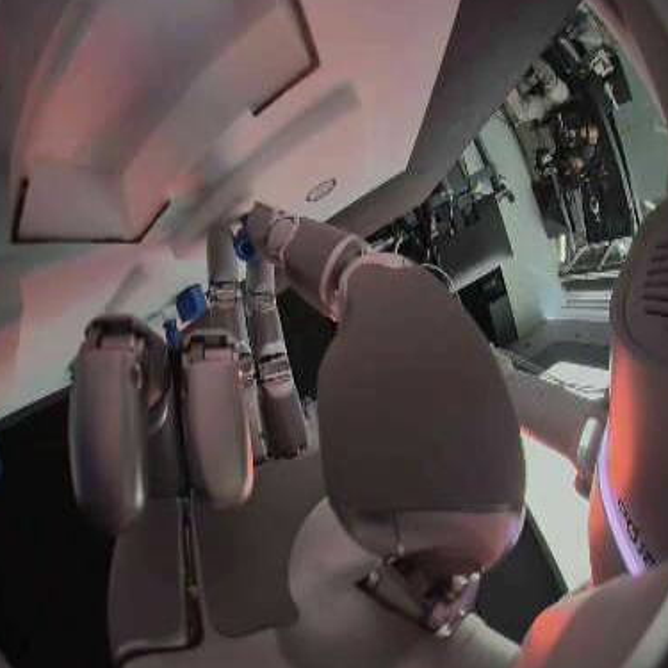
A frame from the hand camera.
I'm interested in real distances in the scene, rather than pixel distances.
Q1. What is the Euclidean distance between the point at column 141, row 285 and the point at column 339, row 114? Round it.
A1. Roughly 0.13 m

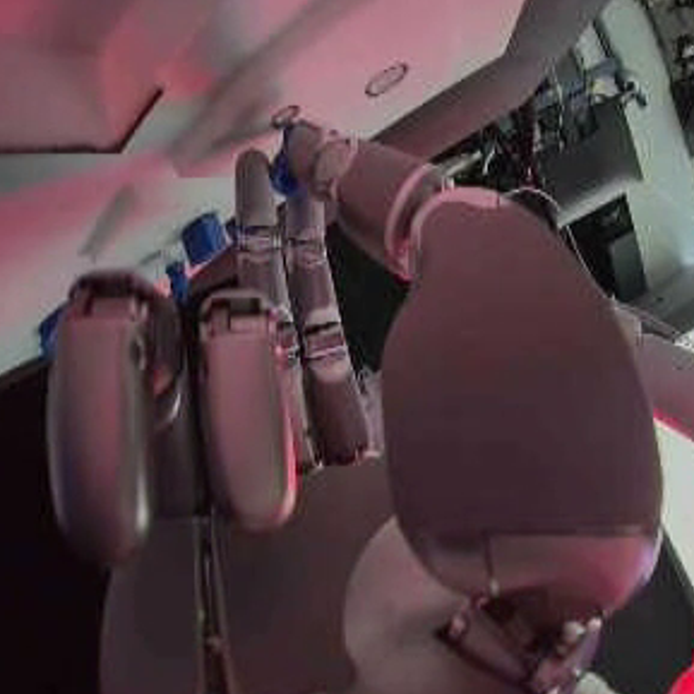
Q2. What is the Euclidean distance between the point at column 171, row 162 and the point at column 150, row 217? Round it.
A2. Roughly 0.04 m

